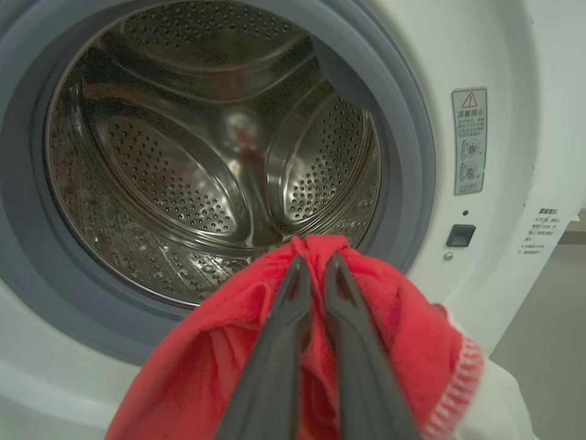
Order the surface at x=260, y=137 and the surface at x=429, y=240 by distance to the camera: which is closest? surface at x=429, y=240
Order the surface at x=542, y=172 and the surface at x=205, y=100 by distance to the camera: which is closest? surface at x=542, y=172
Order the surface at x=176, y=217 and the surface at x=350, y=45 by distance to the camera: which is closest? surface at x=350, y=45
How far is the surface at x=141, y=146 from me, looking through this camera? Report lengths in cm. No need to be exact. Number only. 56
